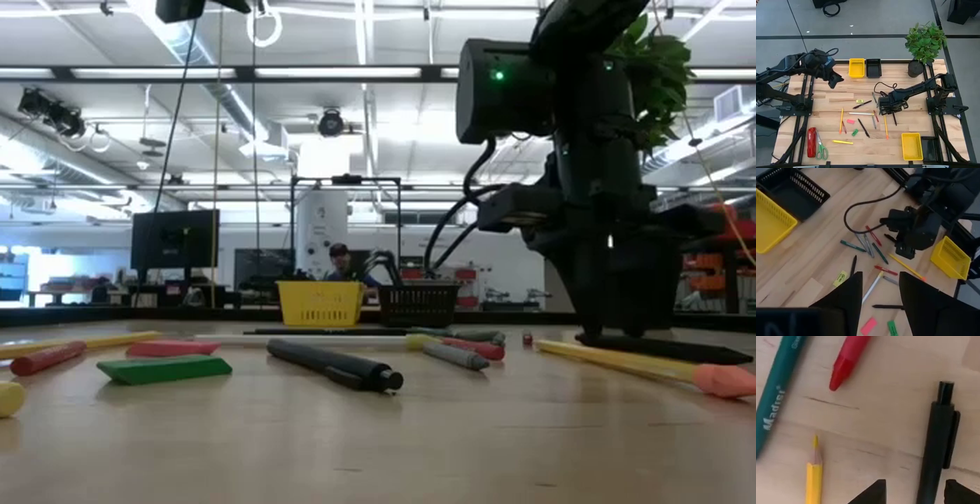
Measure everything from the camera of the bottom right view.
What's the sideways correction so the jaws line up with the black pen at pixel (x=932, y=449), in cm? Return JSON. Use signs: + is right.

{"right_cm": 0.7}

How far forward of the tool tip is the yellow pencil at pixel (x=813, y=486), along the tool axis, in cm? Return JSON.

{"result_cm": 0.6}

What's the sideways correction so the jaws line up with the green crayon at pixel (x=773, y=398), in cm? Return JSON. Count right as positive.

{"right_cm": -6.5}

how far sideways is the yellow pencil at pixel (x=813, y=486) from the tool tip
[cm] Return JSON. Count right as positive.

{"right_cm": -5.5}

